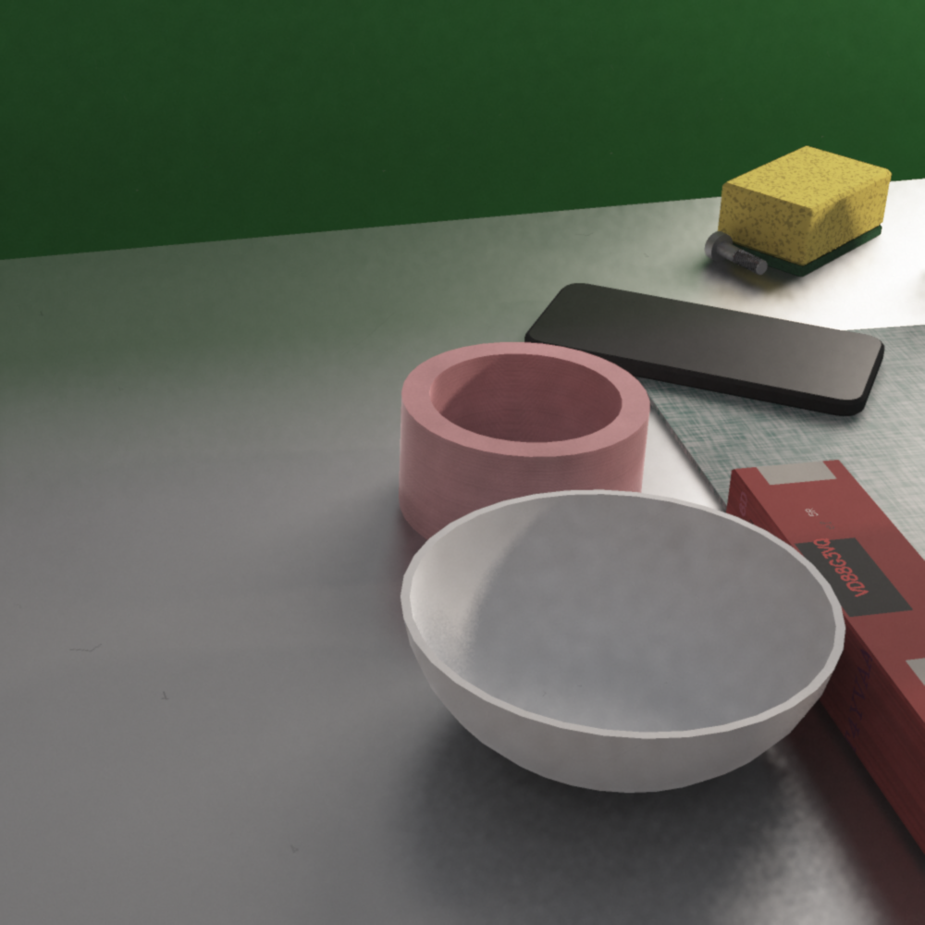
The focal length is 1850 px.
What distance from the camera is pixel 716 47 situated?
1.159 m

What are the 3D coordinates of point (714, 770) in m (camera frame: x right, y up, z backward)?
(0.076, -0.094, -0.561)

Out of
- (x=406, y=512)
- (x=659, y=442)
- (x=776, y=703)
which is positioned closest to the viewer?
(x=776, y=703)

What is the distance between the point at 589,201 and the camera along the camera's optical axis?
118.3 cm

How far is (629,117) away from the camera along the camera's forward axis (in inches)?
45.80

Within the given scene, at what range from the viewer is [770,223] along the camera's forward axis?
0.964 metres

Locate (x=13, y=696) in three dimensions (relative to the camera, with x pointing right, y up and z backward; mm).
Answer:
(-152, -79, -625)

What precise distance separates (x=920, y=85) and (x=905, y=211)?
0.204 metres

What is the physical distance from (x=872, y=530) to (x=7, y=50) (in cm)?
59.0

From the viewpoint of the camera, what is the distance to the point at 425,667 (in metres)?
0.577

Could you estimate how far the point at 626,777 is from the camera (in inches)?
21.84

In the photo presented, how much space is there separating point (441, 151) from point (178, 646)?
0.549 m

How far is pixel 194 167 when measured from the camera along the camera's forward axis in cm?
108.7

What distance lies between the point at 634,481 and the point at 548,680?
0.370 feet

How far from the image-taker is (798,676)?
60.9 cm

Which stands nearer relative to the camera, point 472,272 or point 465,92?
point 472,272
